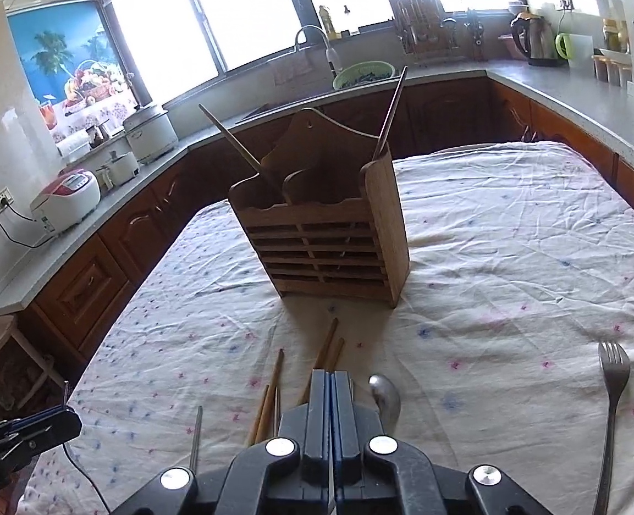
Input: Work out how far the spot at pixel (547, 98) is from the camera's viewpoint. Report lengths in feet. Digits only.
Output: 2.0
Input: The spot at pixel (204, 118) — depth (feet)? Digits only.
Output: 6.8
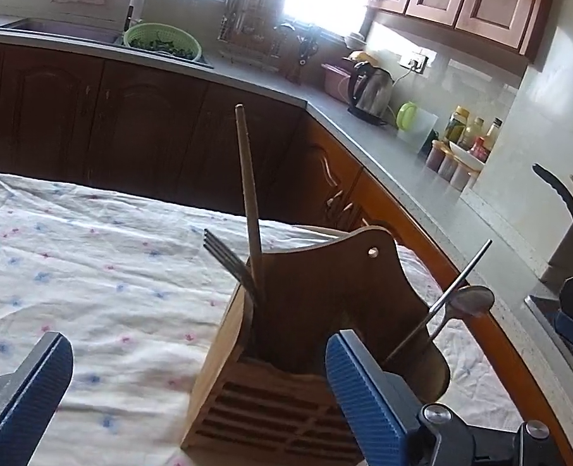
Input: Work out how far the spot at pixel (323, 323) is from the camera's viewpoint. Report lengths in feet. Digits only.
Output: 0.9
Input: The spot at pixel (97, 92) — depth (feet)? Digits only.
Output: 3.7
